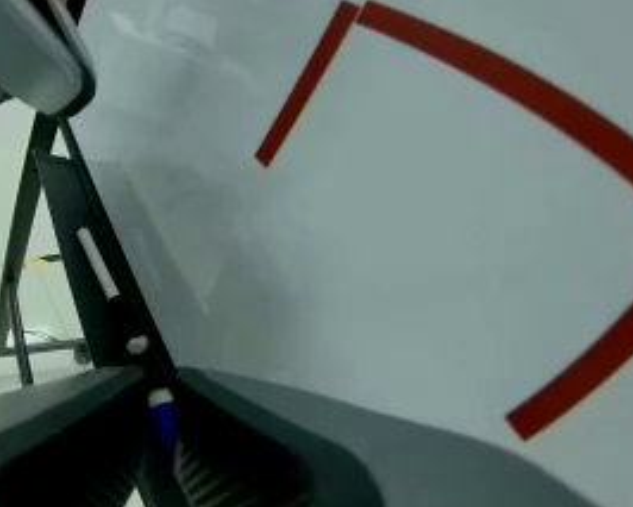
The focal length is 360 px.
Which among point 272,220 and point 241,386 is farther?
point 272,220

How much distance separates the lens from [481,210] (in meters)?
0.119

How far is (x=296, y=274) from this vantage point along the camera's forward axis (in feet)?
0.523

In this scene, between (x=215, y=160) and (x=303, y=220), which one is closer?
(x=303, y=220)

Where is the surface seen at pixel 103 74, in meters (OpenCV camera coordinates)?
(-0.185, -0.164, 0.259)

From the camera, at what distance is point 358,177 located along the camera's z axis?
141 mm

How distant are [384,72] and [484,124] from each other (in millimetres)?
41

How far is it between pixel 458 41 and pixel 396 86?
0.026m

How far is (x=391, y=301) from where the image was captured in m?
0.137

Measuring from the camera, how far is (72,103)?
104mm

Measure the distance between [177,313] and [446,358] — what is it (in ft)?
0.485

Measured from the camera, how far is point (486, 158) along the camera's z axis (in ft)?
0.380

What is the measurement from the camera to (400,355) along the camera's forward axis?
13.6 centimetres

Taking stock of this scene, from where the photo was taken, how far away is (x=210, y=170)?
18.6 centimetres

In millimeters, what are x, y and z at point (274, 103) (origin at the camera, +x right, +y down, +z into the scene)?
(-16, -69, 159)

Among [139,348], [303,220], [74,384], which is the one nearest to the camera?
[74,384]

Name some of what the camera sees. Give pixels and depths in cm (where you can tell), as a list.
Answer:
- blue cap (158, 408)
- tray (72, 236): 23.1 cm

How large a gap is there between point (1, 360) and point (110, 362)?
91.1cm
